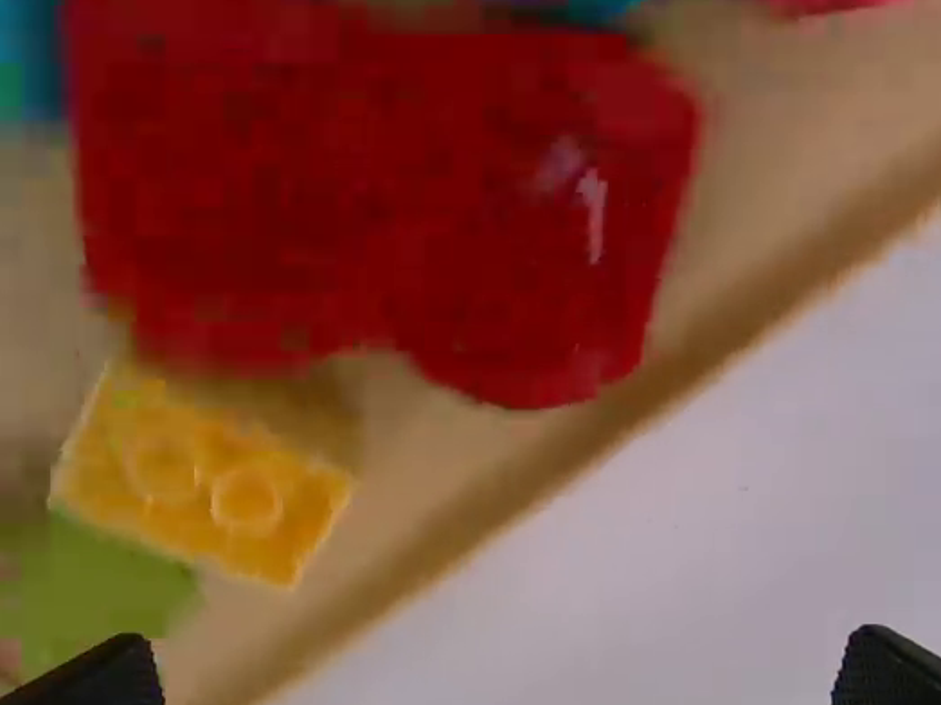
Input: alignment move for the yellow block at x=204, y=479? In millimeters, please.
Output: 56 millimetres left; 3 millimetres up
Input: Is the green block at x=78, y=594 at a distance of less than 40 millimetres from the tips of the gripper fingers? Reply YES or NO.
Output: NO
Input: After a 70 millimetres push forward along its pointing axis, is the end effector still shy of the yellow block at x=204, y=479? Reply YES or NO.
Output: NO
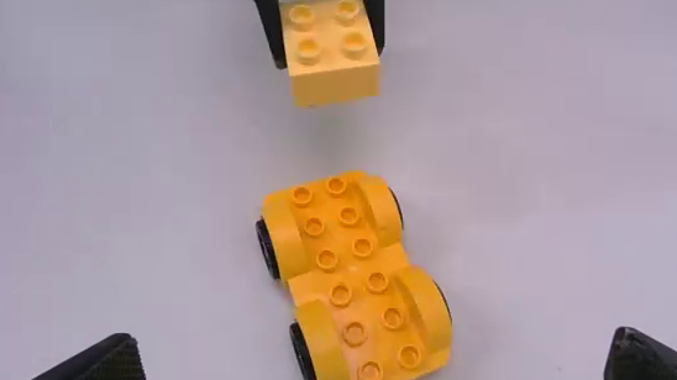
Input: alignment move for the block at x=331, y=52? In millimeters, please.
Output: 15 millimetres left; 39 millimetres up
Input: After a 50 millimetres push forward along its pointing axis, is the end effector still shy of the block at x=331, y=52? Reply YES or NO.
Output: YES
